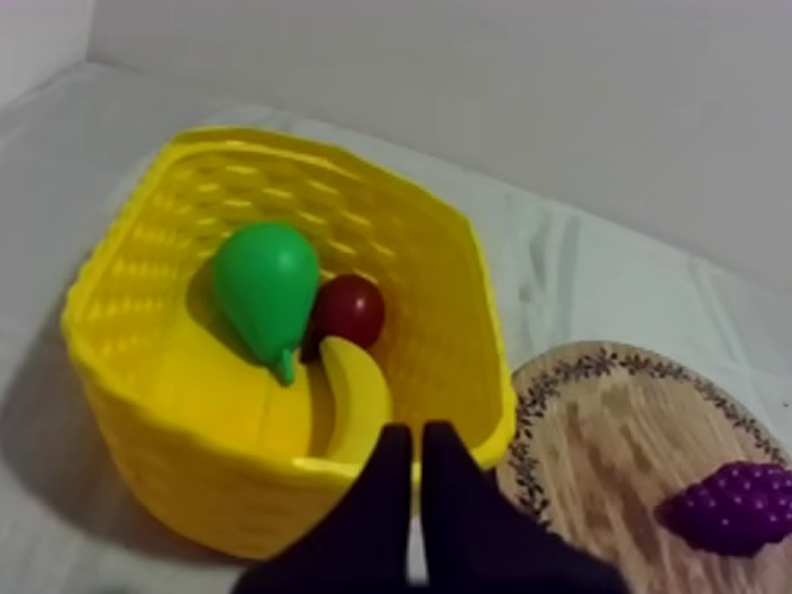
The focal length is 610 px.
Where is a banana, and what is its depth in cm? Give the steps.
Location: (353, 372)
Opposite edges: (334, 401), (390, 397)
Span in pixels = sqrt((390 - 334)**2 + (401 - 397)**2) = 56 px
True span ~ 3.0 cm
Distance from the camera = focal length * true span / span in pixels = 610 * 3.0 / 56 = 32.7 cm
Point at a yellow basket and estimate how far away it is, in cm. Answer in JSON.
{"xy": [217, 436], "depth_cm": 18.6}
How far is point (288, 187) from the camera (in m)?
0.365
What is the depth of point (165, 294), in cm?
32.1
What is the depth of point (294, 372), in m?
0.346
